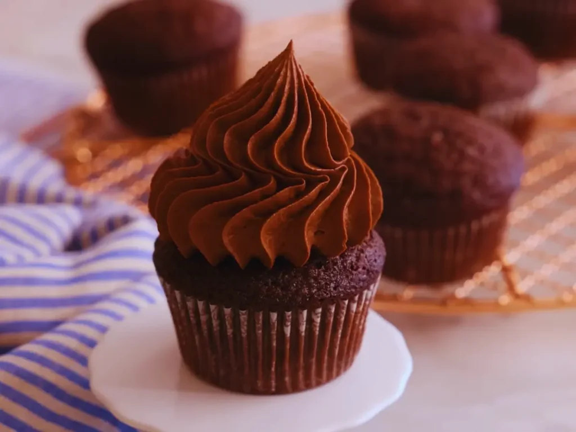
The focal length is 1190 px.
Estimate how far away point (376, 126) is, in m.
0.473
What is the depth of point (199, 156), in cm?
35.9
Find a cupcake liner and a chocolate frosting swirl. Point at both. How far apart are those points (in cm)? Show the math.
Cupcake liner: at (269, 342), depth ≈ 36.4 cm
Chocolate frosting swirl: at (268, 176), depth ≈ 35.0 cm
Offset in the image plane ≈ 5.0 cm
Depth offset = 36.4 - 35.0 = 1.4 cm
Distance = √(offset in the image plane² + depth offset²) = √(5.0² + 1.4²) = 5.2 cm
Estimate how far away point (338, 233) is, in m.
0.351
